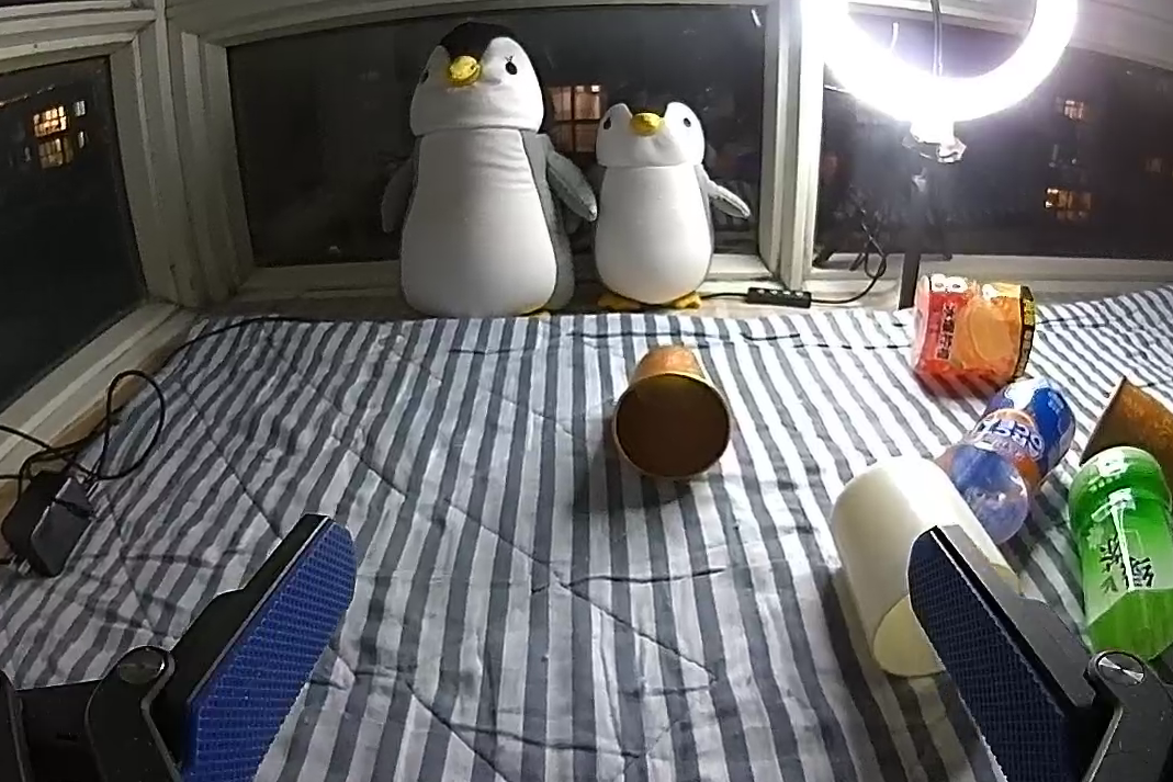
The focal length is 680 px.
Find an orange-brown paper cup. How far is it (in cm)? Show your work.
Pixel: (672, 417)
Endpoints: (618, 450), (714, 387)
Size in the image = sqrt((714 - 618)^2 + (450 - 387)^2) = 115 px
Physical size: about 7.4 cm
Depth = focal length * physical size / size in the image = 680 * 7.4 / 115 = 43.8 cm
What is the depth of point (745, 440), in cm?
46.9
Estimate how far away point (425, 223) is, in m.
0.642
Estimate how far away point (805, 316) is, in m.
0.651
